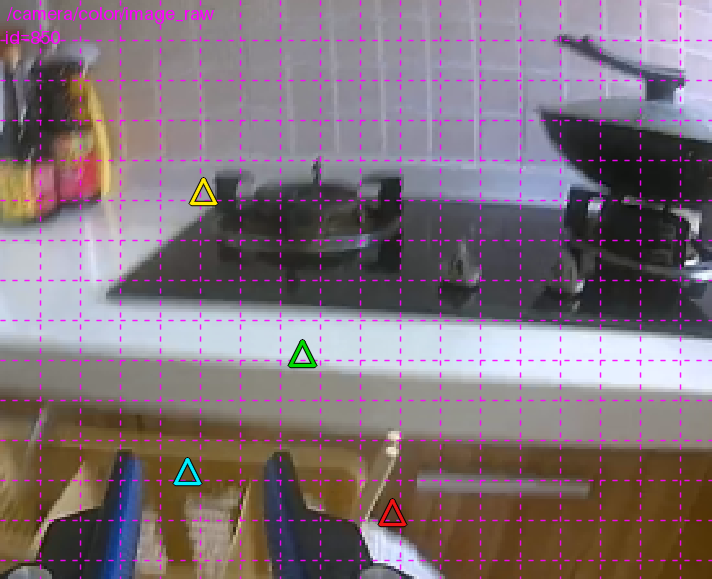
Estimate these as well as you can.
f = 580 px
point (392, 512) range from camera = 17.2 inches.
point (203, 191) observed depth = 35.3 inches.
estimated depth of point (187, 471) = 9.6 inches.
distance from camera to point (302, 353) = 15.6 inches.
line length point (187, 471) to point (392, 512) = 9.4 inches.
